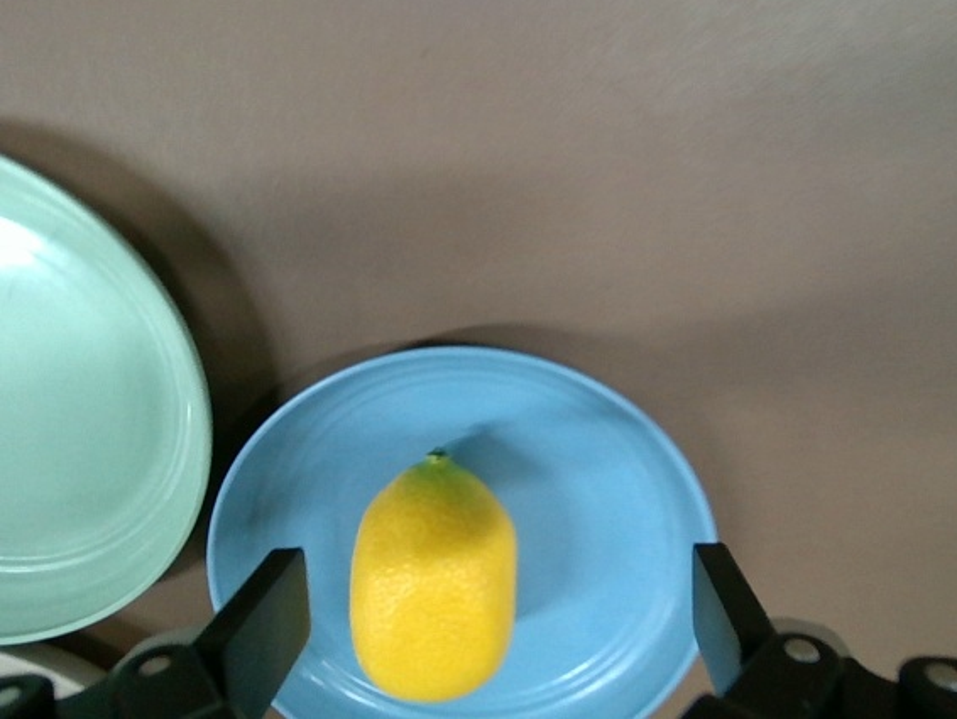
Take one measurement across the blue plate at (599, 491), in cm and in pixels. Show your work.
True span ~ 18.8 cm
Opposite edges: (210, 532), (714, 532)
Span in the image = 714 - 210 = 504 px
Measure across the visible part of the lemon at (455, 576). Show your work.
True span ~ 5.5 cm
Opposite edges: (352, 576), (514, 576)
Span in the image = 514 - 352 = 162 px
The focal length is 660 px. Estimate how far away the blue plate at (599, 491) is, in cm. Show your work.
Distance = focal length * true span / span in the image = 660 * 18.8 / 504 = 24.6 cm
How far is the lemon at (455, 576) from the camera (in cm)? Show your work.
Distance = focal length * true span / span in the image = 660 * 5.5 / 162 = 22.4 cm
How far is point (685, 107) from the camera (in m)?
0.232
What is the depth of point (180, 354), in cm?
22.5
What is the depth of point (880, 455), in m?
0.271
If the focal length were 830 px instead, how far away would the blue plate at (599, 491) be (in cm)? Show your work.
Distance = focal length * true span / span in the image = 830 * 18.8 / 504 = 31.0 cm
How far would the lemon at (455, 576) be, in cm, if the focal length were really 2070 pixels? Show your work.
Distance = focal length * true span / span in the image = 2070 * 5.5 / 162 = 70.3 cm
